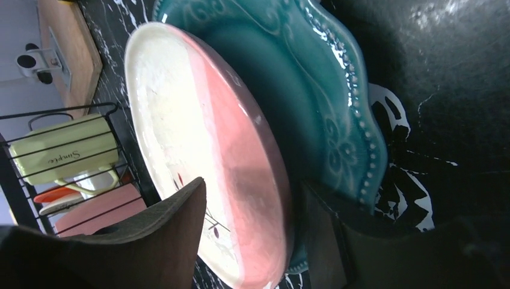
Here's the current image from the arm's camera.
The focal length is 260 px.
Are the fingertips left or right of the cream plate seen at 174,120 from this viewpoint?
right

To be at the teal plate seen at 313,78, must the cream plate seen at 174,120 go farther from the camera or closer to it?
closer

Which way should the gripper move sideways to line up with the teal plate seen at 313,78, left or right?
right

